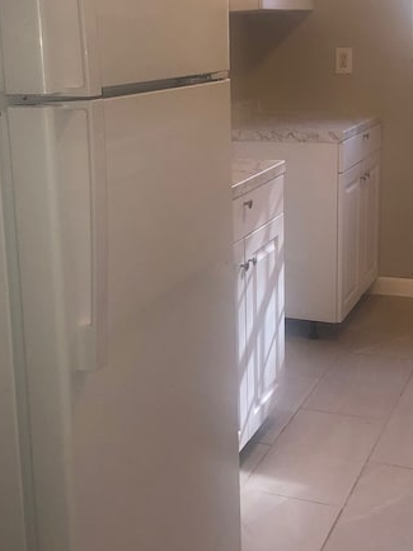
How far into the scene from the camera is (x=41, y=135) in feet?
4.13

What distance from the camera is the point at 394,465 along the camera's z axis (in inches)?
108

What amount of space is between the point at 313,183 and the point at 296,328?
686mm

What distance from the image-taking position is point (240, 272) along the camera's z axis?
2.54 meters

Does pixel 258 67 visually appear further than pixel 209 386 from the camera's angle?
Yes

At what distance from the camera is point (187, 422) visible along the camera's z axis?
1776 mm

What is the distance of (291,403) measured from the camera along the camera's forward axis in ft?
10.4

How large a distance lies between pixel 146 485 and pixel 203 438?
0.26 meters

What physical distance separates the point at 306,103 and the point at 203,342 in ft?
8.55

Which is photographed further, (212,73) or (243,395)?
(243,395)

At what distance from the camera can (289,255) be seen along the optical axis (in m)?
3.63

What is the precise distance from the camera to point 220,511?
198cm

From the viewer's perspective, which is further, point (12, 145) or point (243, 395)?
point (243, 395)

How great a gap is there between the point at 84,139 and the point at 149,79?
0.24 meters

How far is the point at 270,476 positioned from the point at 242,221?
79 cm

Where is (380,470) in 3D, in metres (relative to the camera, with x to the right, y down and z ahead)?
(0.53, 0.59, 2.70)

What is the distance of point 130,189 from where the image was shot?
1.45 metres

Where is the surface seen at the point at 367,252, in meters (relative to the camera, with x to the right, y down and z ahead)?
(0.74, -0.11, 4.01)

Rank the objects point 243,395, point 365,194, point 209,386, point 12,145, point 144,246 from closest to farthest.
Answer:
point 12,145
point 144,246
point 209,386
point 243,395
point 365,194

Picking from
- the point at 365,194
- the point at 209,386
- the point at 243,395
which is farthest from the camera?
the point at 365,194

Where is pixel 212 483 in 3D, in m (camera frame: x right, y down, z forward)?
(0.01, 0.45, 1.93)

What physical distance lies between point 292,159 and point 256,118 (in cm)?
71

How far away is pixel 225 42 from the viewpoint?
178cm
